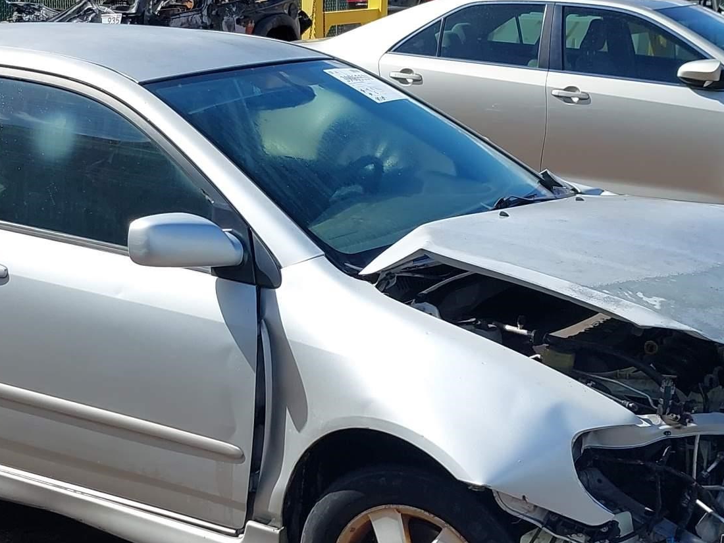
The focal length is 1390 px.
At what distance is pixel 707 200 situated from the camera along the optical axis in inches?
344

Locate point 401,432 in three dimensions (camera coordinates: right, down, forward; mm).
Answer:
(95, 387, 3370)

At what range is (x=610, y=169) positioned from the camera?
8.73m

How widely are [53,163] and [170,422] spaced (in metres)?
0.89

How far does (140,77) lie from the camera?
4090mm

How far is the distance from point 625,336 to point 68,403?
1.57 metres

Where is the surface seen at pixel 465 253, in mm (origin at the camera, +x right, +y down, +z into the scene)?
(262, -45, 3598)

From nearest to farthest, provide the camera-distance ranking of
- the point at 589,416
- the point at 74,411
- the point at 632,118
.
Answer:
the point at 589,416 < the point at 74,411 < the point at 632,118

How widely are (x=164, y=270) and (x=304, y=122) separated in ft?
2.51

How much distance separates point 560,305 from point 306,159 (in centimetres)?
87

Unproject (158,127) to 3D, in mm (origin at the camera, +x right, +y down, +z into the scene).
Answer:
(-576, -409, 3932)

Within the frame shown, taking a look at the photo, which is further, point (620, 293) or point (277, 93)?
point (277, 93)

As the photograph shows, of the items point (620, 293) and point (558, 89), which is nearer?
point (620, 293)

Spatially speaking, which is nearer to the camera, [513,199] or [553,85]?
[513,199]

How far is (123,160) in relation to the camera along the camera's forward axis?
3989 millimetres

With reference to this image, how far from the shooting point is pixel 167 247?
3514 millimetres

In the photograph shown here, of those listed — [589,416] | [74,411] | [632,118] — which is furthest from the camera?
[632,118]

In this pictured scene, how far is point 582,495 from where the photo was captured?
3201 millimetres

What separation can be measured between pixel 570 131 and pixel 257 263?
5403 mm

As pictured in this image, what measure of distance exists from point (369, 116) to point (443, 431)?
153cm

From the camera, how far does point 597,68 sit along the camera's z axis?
878 centimetres

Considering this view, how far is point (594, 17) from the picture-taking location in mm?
8830

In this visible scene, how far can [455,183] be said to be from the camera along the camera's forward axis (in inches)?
175
